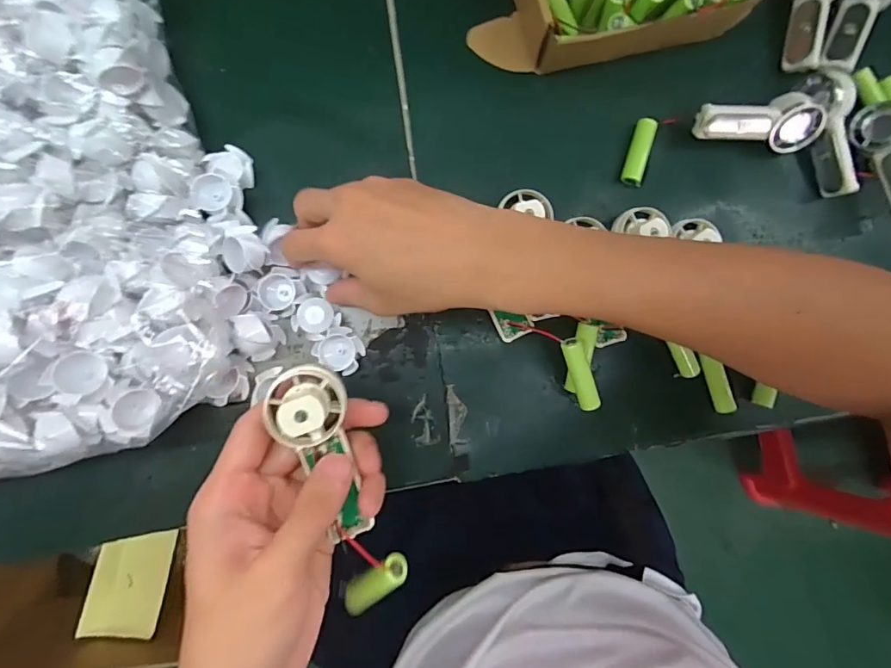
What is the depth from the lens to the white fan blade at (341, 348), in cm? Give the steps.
Edge pixels: (322, 337), (355, 371)
Physical size across the line of sight ≈ 3.3 cm
Apparent size = √((355 - 322)² + (371 - 337)²) = 47 px
Focal length ≈ 480 px
Distance from the camera = focal length · physical size / apparent size = 480 · 3.3 / 47 = 33.7 cm
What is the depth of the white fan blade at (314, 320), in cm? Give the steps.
Edge pixels: (295, 330), (330, 304)
Physical size across the line of sight ≈ 3.0 cm
Apparent size = √((330 - 295)² + (330 - 304)²) = 44 px
Distance from the camera = focal length · physical size / apparent size = 480 · 3.0 / 44 = 32.7 cm
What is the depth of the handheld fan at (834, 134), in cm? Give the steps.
Edge pixels: (826, 69), (842, 196)
Physical size across the line of sight ≈ 9.7 cm
Apparent size = √((842 - 826)² + (196 - 69)²) = 128 px
Distance from the camera = focal length · physical size / apparent size = 480 · 9.7 / 128 = 36.4 cm
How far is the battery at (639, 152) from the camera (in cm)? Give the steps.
Edge pixels: (648, 117), (629, 185)
Physical size across the line of sight ≈ 5.3 cm
Apparent size = √((648 - 629)² + (185 - 117)²) = 71 px
Distance from the camera = focal length · physical size / apparent size = 480 · 5.3 / 71 = 35.8 cm
